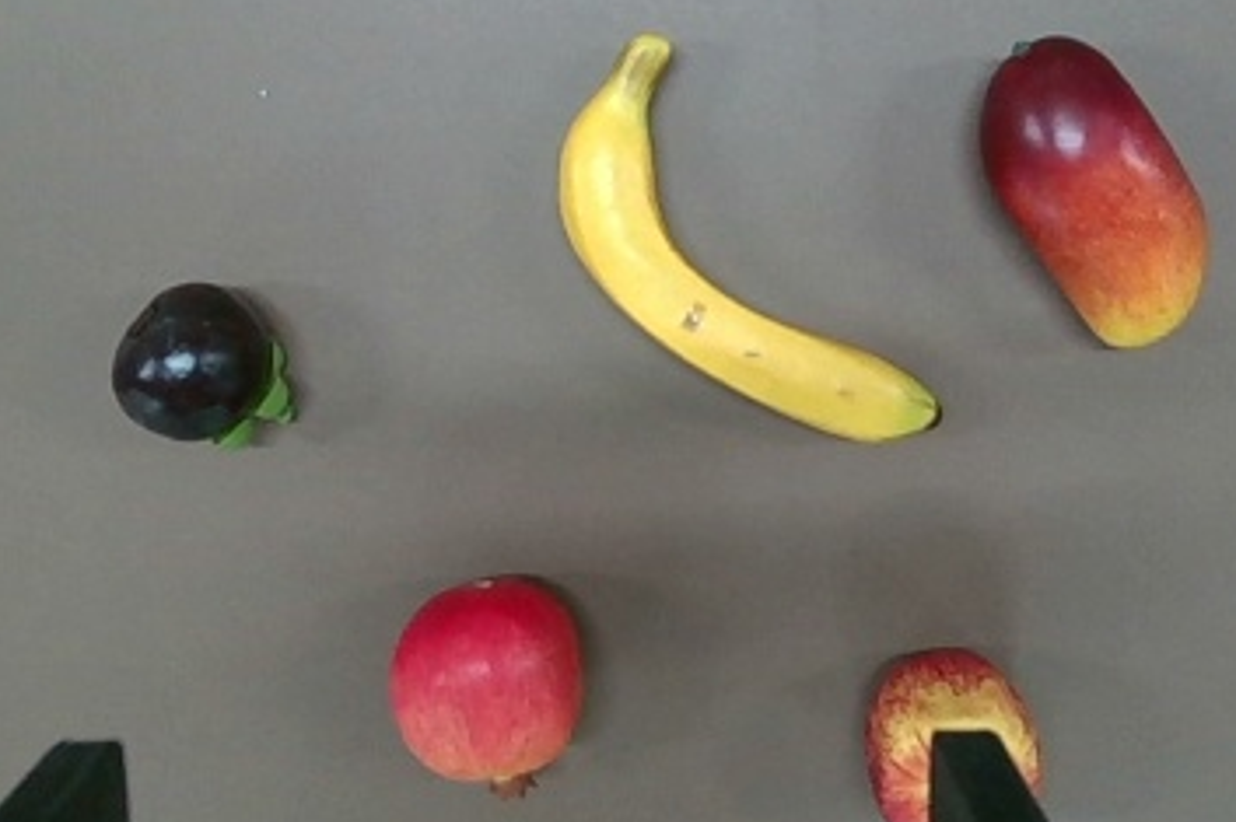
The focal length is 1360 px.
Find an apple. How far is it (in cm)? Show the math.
Location: (936, 690)
Opposite edges: (870, 777), (1022, 696)
Apparent span = √((1022 - 870)² + (777 - 696)²) = 172 px
Actual span ≈ 6.6 cm
Distance = focal length · actual span / apparent span = 1360 · 6.6 / 172 = 52.2 cm
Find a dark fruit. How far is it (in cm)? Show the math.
Location: (197, 358)
Opposite edges: (113, 365), (281, 365)
Apparent span = 281 - 113 = 168 px
Actual span ≈ 6.3 cm
Distance = focal length · actual span / apparent span = 1360 · 6.3 / 168 = 51.0 cm
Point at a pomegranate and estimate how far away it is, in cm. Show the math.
Location: (484, 676)
Opposite edges: (486, 578), (486, 785)
Apparent span = 785 - 578 = 207 px
Actual span ≈ 7.7 cm
Distance = focal length · actual span / apparent span = 1360 · 7.7 / 207 = 50.6 cm
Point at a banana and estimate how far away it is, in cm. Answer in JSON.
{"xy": [835, 386], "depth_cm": 51.7}
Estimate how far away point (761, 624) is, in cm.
56.9
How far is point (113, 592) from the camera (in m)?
0.588
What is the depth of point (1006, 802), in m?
0.130
